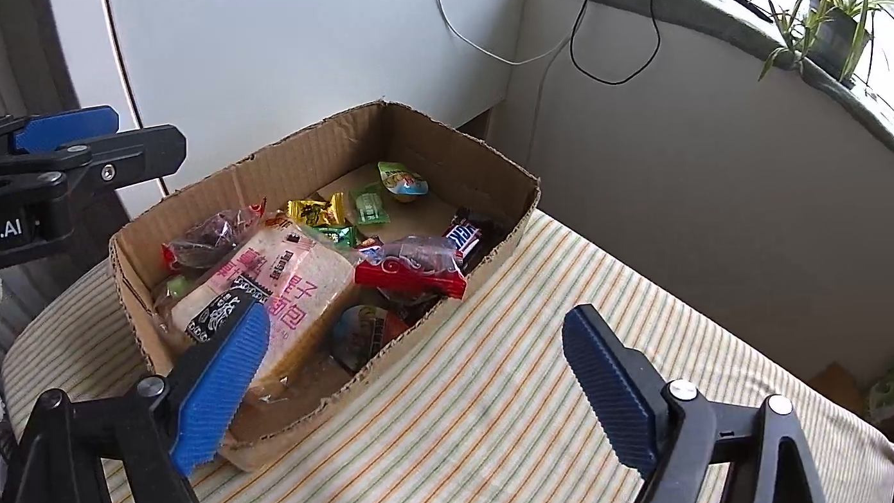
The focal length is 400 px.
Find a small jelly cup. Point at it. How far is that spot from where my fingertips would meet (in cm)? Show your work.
Where the fingertips would meet: pixel (416, 306), depth ≈ 12.9 cm
Small jelly cup: pixel (405, 184), depth ≈ 31.0 cm
Forward = object depth − fingertip depth = 31.0 − 12.9 = 18.1 cm
Right of the fingertips ≈ -0.7 cm
Down from the fingertips ≈ -4.7 cm
Straight-line distance = √(forward² + right² + down²) = √(18.1² + (-0.7)² + (-4.7)²) = 18.7 cm
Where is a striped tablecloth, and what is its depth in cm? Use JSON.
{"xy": [475, 435], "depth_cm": 19.6}
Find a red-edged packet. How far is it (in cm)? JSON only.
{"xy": [411, 271], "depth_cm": 19.4}
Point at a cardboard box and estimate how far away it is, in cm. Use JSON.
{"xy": [488, 264], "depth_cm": 22.0}
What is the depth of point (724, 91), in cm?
44.3
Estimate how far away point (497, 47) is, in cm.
62.3
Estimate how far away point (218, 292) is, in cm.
20.9
